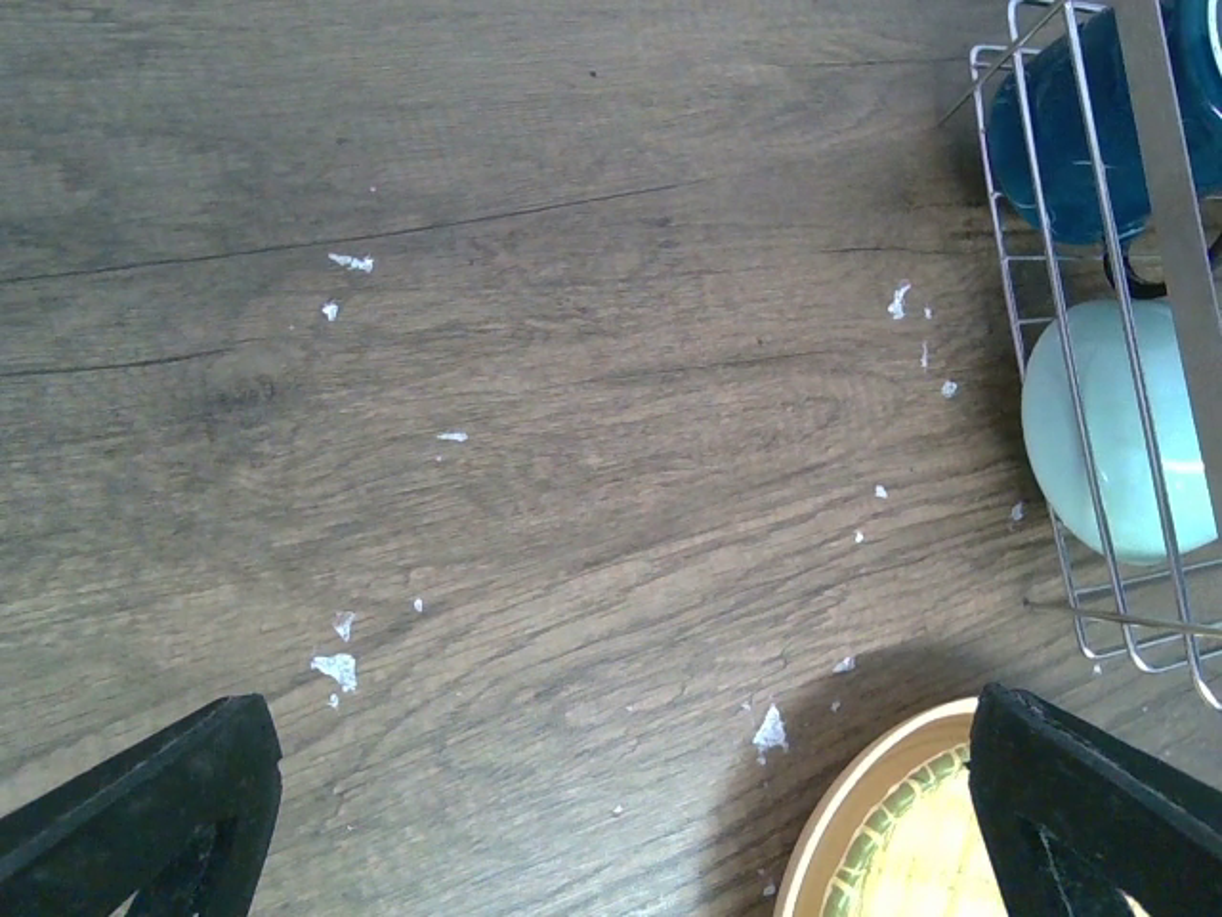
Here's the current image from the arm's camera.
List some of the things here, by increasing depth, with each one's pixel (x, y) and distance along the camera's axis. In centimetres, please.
1. dark blue mug: [1192, 31]; 25.8 cm
2. round wooden bowl: [896, 833]; 28.1 cm
3. light blue bowl: [1051, 432]; 30.7 cm
4. metal wire dish rack: [1165, 618]; 36.9 cm

